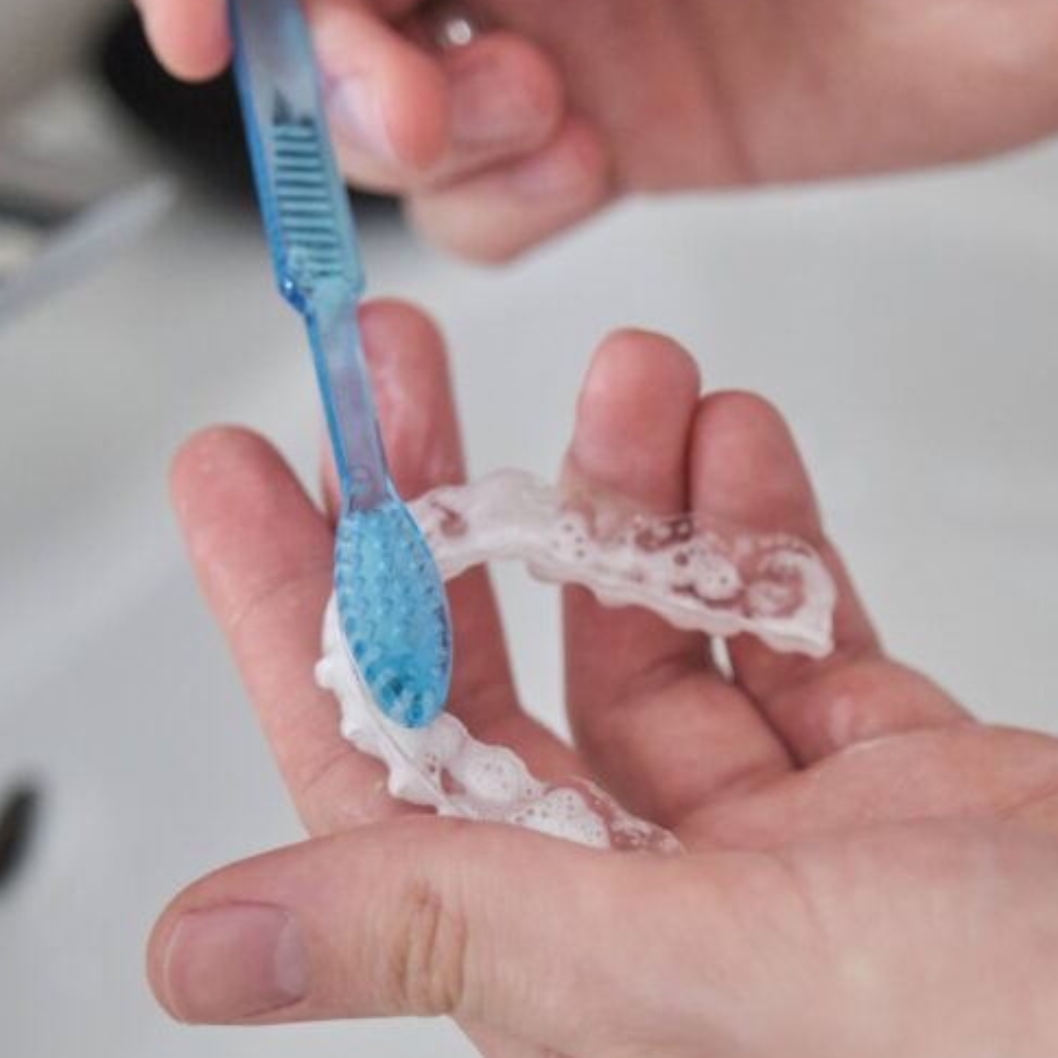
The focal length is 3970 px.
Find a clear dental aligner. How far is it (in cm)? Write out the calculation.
Position in the image: (617, 578)
Edges: (366, 753), (796, 536)
Apparent size = √((796 - 366)² + (753 - 536)²) = 482 px
Actual size ≈ 5.9 cm
Depth = focal length · actual size / apparent size = 3970 · 5.9 / 482 = 48.6 cm
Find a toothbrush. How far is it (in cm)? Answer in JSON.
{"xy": [331, 313], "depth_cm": 46.6}
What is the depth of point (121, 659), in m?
0.563
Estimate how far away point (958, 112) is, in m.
0.577
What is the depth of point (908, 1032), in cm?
39.5
